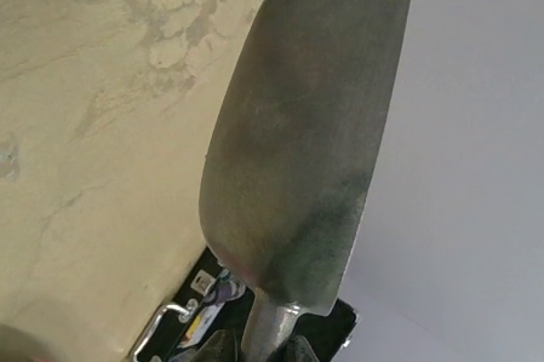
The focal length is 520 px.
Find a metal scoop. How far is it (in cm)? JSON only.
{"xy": [304, 109], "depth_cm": 11.5}
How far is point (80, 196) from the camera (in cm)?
37.2
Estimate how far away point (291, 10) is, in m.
0.120
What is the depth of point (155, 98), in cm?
38.0
